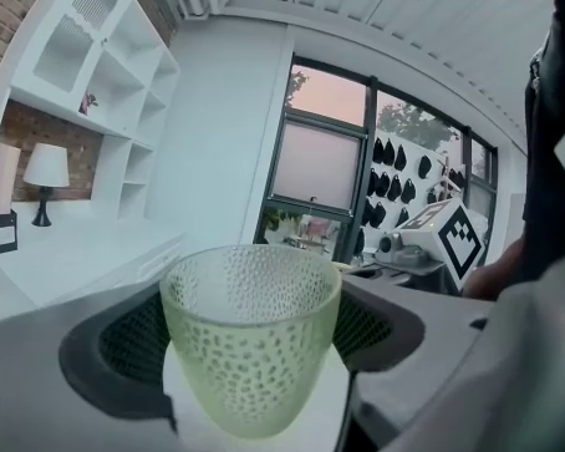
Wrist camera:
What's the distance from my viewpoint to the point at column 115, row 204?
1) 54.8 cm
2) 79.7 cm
2)
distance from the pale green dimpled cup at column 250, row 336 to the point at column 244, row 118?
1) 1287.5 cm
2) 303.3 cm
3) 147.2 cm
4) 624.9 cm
3)
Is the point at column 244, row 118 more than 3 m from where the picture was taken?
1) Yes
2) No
2)
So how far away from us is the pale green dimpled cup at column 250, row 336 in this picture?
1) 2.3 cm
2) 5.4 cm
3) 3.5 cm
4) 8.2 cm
2)
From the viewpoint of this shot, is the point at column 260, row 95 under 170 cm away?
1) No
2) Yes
2)
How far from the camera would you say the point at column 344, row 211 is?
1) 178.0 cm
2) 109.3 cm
1)
